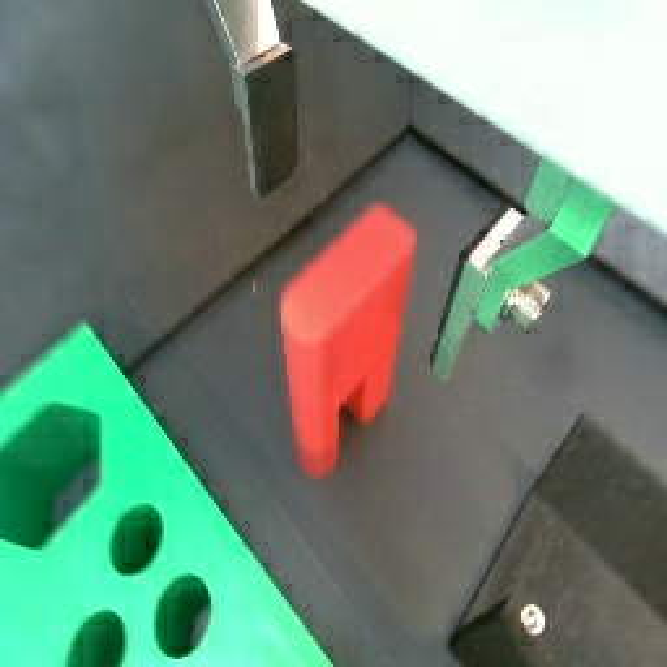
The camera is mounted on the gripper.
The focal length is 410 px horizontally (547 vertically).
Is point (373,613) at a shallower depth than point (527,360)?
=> yes
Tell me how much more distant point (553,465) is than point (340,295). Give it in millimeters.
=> 54 millimeters
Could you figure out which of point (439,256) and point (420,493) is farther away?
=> point (439,256)
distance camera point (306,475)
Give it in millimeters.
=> 230 millimeters
